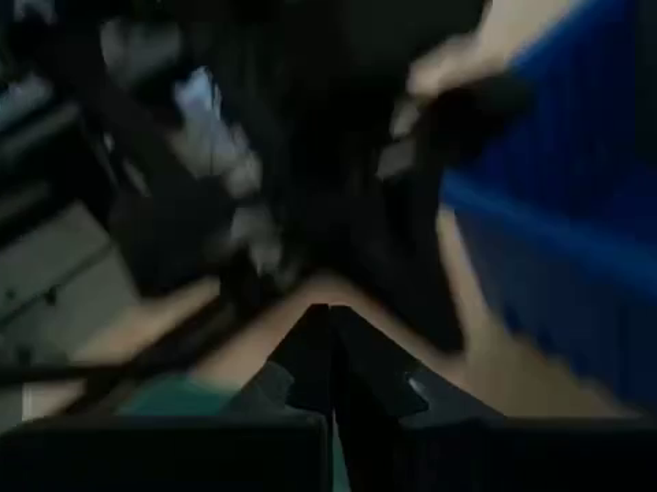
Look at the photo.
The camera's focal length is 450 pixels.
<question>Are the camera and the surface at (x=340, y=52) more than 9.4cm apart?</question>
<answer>Yes</answer>
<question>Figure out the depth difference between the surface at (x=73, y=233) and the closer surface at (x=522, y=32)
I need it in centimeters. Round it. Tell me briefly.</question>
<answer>Looks like 145cm.</answer>
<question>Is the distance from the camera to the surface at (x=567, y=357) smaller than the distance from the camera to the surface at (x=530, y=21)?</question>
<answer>Yes</answer>
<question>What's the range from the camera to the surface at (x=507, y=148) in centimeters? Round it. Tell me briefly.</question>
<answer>That's 38cm.</answer>
